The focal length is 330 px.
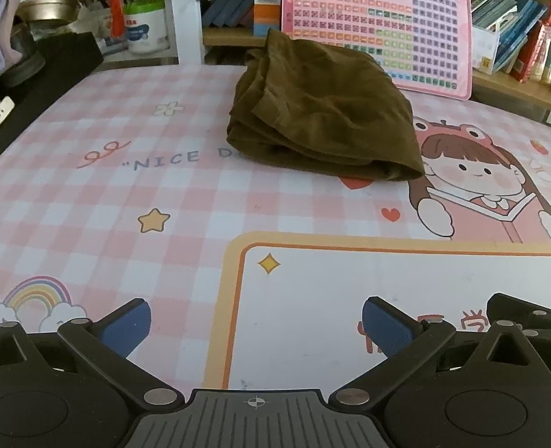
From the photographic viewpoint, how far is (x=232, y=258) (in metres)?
0.22

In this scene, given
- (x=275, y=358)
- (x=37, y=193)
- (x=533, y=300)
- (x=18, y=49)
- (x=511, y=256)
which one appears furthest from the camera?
(x=18, y=49)

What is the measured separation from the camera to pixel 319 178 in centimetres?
28.6

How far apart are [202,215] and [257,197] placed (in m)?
0.05

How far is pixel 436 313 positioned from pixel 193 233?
18.2 centimetres

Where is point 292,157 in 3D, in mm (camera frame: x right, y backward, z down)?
(16, -290, -59)

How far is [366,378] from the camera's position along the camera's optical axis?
2.58 inches

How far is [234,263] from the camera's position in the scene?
0.22 m

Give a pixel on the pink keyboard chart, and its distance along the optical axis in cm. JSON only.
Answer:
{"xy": [379, 19], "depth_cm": 40.0}

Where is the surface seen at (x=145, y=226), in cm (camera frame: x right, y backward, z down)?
(-9.9, -23.9, 0.2)

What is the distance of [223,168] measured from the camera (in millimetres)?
290

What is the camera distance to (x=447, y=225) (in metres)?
0.26

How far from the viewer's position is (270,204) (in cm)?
26.1

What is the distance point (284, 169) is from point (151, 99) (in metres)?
0.22

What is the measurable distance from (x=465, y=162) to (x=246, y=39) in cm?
36.8

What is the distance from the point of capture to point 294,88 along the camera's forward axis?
0.31 metres

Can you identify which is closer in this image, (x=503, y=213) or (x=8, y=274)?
(x=8, y=274)

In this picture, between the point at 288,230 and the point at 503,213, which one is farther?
the point at 503,213
